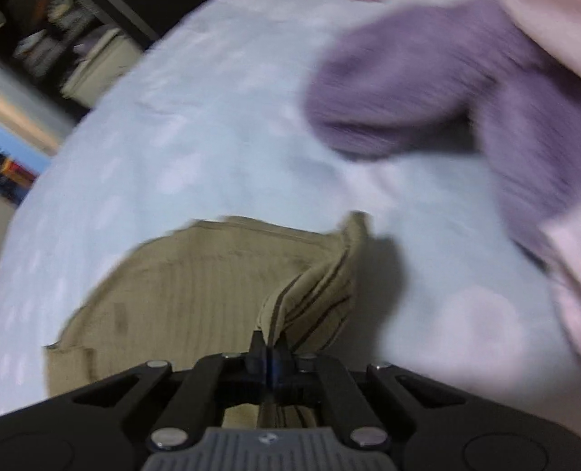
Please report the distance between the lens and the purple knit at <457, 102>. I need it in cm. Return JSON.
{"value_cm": 20.1}
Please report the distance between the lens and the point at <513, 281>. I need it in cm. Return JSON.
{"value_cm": 19.7}
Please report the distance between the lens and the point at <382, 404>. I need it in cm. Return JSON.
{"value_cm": 7.2}
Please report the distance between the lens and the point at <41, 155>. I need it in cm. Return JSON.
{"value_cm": 270.1}
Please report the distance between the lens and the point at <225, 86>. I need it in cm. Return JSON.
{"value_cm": 55.1}
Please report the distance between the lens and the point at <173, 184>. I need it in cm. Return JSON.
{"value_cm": 46.8}
